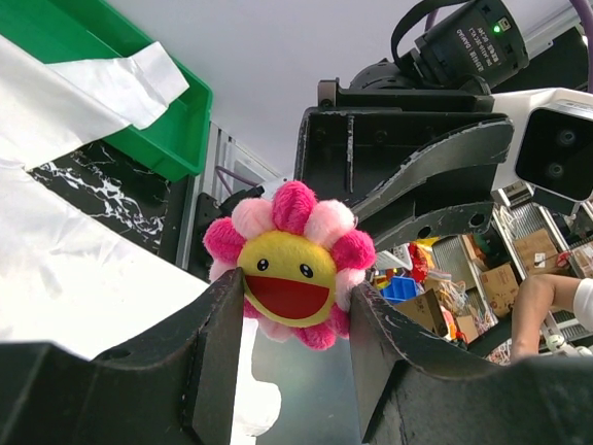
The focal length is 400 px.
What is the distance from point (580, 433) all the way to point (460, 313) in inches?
145.83

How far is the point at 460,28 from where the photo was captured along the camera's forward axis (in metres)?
0.25

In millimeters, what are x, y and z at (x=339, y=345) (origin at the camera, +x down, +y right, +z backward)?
(264, 92, -855)

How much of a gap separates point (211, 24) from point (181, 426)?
0.78 m

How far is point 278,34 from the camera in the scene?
74.3 centimetres

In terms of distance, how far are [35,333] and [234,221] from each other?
0.39 metres

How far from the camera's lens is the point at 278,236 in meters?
0.14

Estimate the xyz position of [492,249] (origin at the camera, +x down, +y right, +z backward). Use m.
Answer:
(0.266, 1.907, -3.853)

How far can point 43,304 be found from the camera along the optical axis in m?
0.44

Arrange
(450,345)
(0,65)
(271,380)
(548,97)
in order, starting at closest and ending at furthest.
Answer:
(450,345) → (548,97) → (0,65) → (271,380)

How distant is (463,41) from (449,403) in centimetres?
25.4

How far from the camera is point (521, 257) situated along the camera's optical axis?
3561 mm

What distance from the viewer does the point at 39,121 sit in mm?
531

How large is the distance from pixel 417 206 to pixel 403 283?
277.5 centimetres

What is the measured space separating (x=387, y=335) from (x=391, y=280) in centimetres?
283.3

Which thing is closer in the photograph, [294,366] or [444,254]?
[294,366]

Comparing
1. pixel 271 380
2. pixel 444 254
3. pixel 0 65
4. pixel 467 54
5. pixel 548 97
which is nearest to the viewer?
pixel 548 97

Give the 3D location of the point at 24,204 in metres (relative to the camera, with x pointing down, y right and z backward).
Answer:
(-0.021, -0.318, -0.469)

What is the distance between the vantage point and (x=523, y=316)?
0.79 m

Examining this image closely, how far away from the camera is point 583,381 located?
0.03 meters

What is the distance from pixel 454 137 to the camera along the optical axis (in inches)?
7.13

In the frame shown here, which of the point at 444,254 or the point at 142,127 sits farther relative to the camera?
the point at 444,254

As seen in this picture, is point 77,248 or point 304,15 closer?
point 77,248
